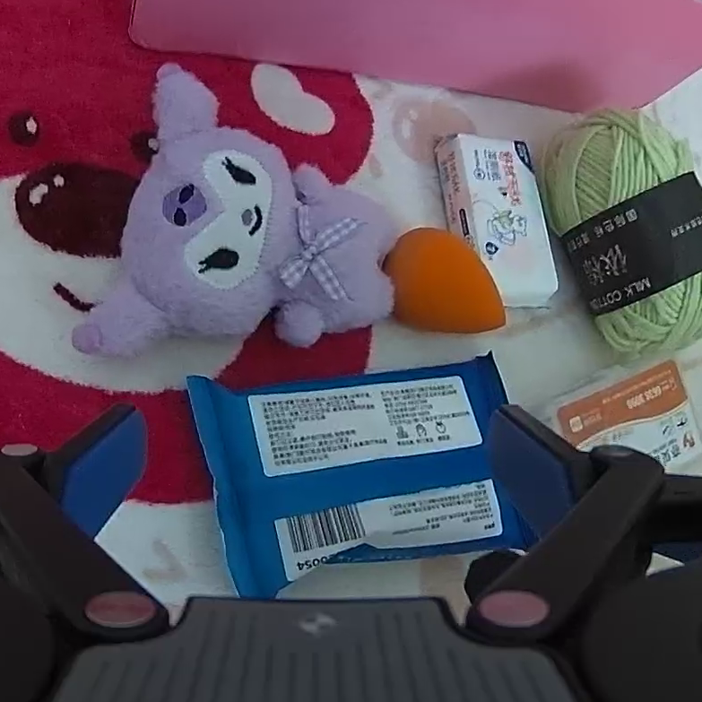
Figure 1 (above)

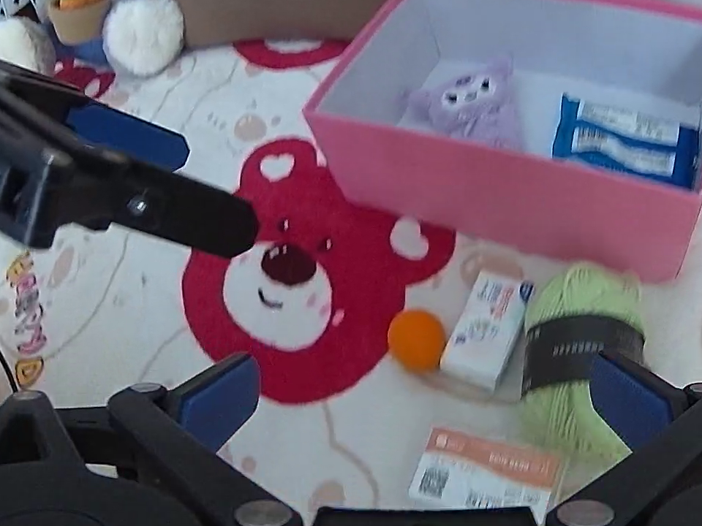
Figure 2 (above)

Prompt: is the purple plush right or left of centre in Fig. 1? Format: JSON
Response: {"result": "left"}

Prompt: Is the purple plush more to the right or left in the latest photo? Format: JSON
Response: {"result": "right"}

